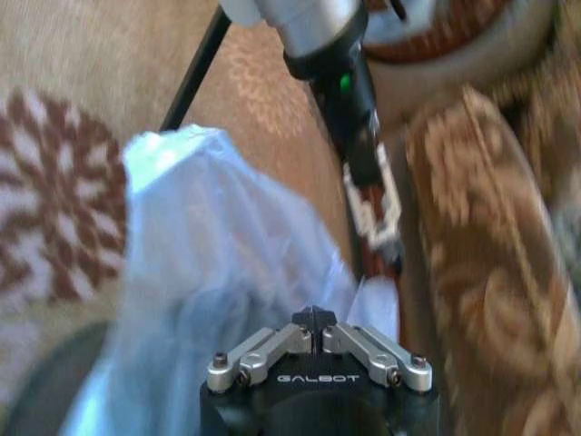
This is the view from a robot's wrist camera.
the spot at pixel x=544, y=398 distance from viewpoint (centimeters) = 47.6
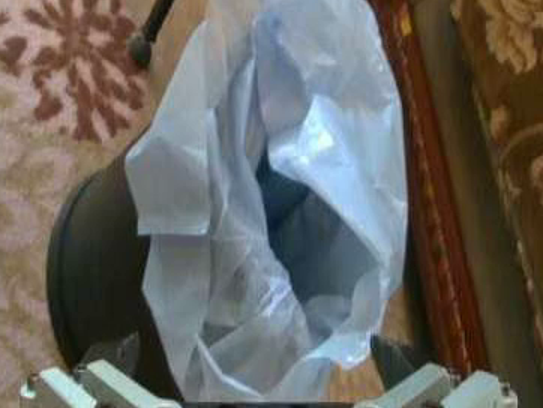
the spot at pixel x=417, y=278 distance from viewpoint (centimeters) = 100.8
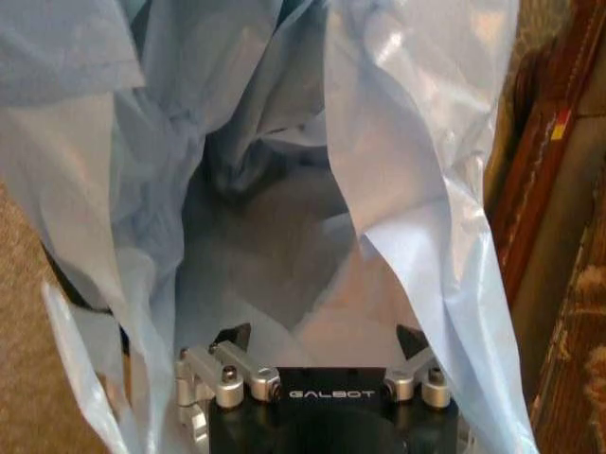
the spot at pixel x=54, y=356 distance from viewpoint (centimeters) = 37.8
